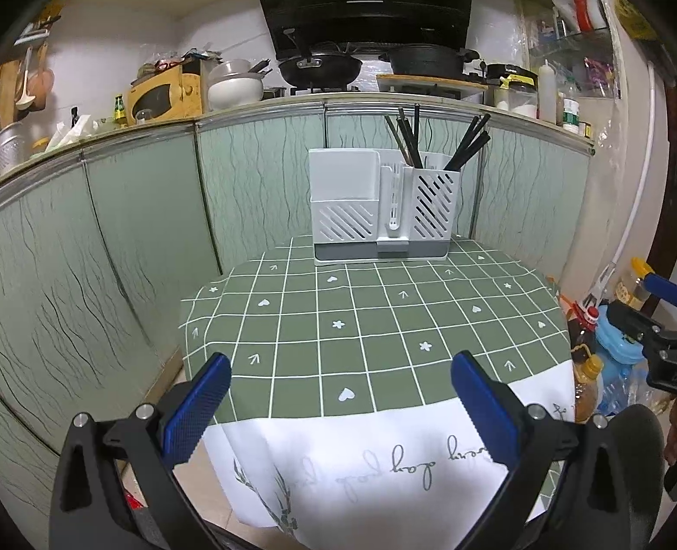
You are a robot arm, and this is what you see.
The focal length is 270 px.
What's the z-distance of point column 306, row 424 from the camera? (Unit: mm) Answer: 210 mm
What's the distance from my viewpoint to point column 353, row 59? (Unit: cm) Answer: 75.0 cm
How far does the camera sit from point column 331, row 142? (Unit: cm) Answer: 69.7 cm
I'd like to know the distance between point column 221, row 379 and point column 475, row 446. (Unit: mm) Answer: 214 mm
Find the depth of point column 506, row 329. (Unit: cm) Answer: 30.0 cm
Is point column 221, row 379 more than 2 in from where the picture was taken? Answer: yes
